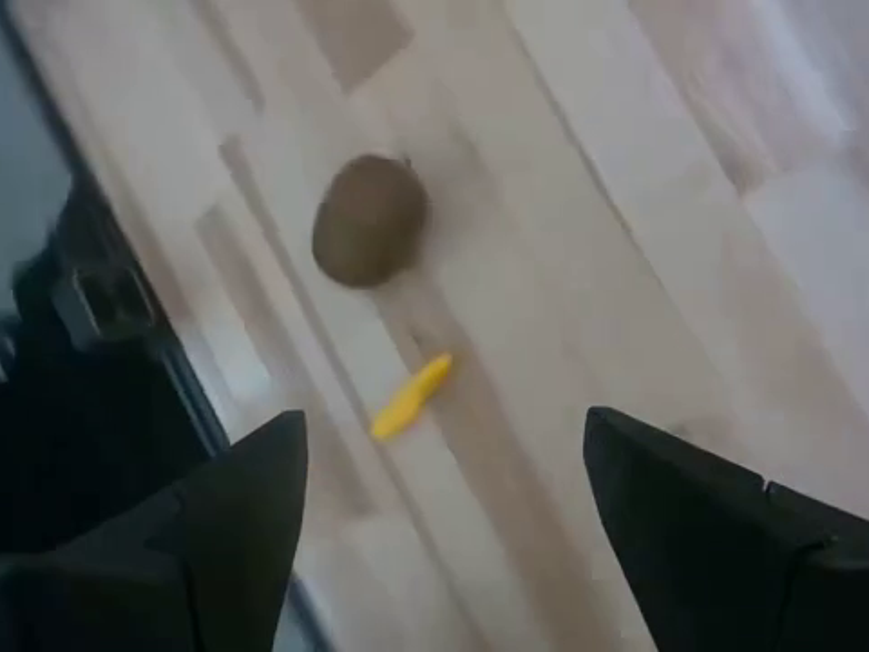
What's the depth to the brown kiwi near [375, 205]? 27.2 cm
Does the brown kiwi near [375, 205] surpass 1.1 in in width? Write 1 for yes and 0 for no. 1
